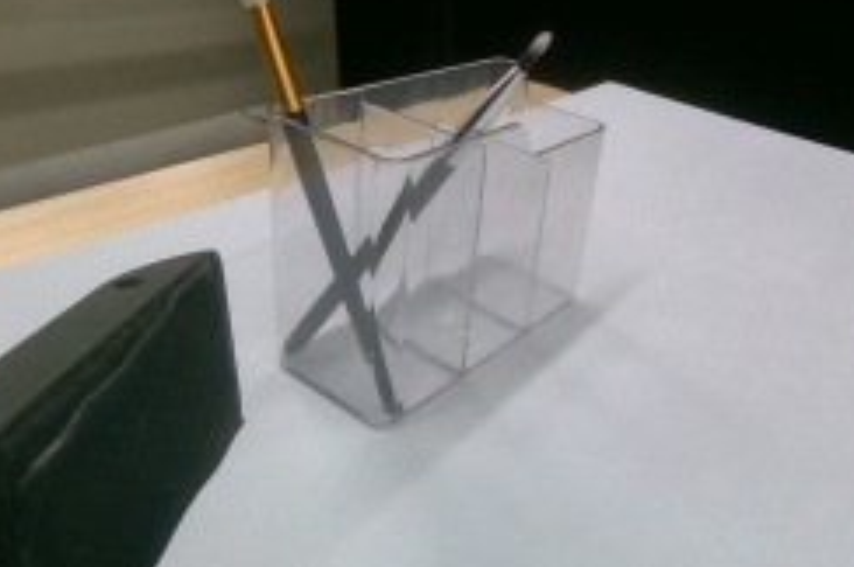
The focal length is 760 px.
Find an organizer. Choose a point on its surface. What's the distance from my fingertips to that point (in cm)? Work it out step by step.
Where the fingertips would meet: at (594, 278), depth ≈ 11.4 cm
Organizer: at (460, 218), depth ≈ 25.1 cm
Forward = object depth - fingertip depth = 25.1 - 11.4 = 13.7 cm
Right of the fingertips ≈ -3.2 cm
Down from the fingertips ≈ -1.0 cm
Total distance = sqrt(forward^2 + right^2 + down^2) = sqrt(13.7^2 + (-3.2)^2 + (-1.0)^2) = 14.1 cm
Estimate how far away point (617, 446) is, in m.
0.270
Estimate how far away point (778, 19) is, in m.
1.211
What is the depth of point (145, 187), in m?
0.455
